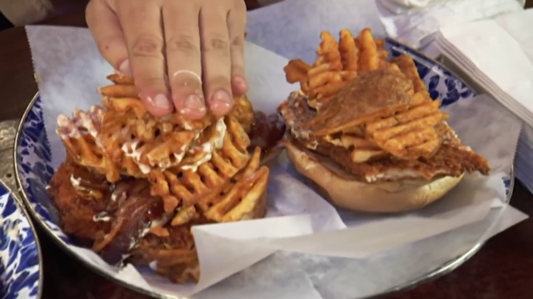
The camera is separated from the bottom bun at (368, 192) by 20.5 inches.
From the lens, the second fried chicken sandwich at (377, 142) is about 19.7 inches away.
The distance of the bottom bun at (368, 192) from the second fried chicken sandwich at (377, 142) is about 1.4 inches.
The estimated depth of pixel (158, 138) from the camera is 20.0 inches.
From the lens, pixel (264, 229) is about 19.2 inches away.
